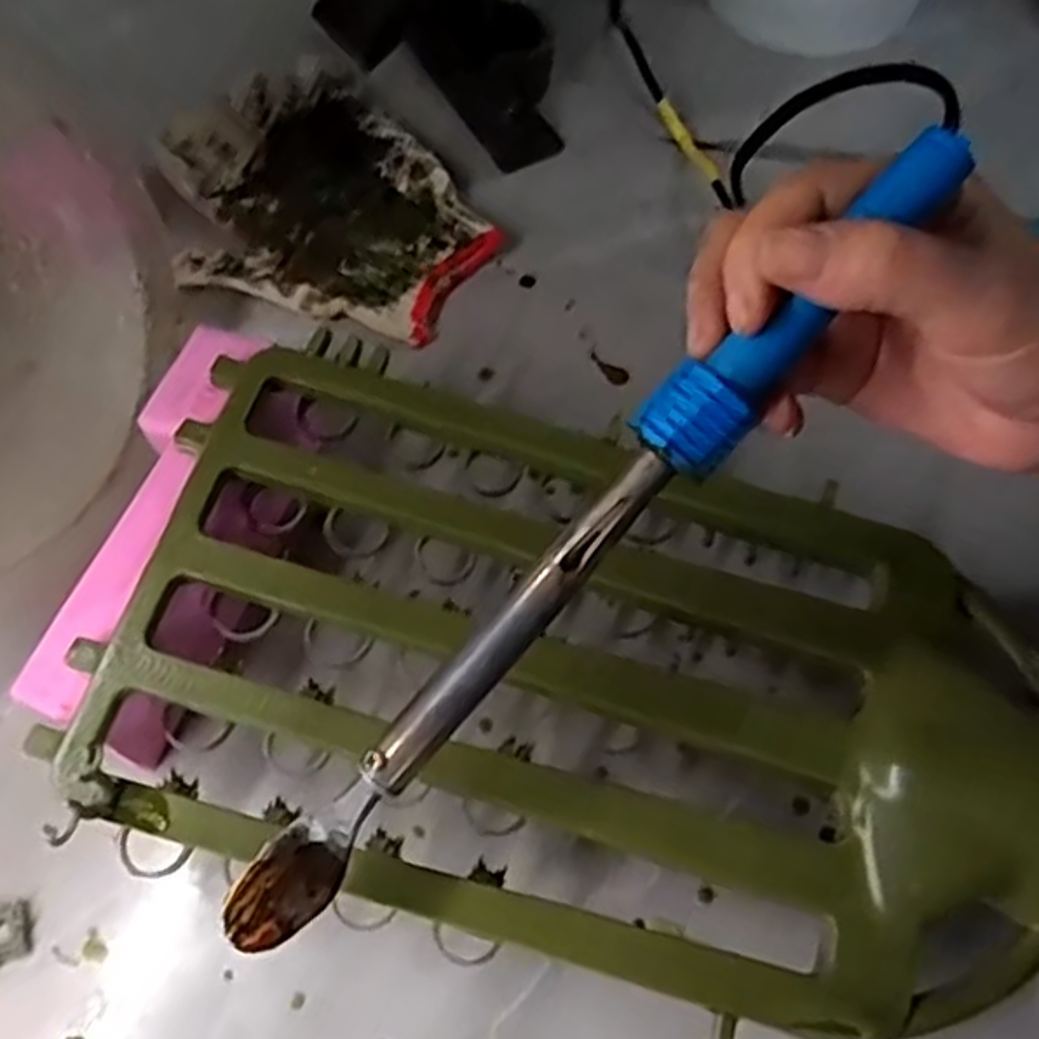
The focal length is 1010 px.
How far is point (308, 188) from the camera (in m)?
0.51
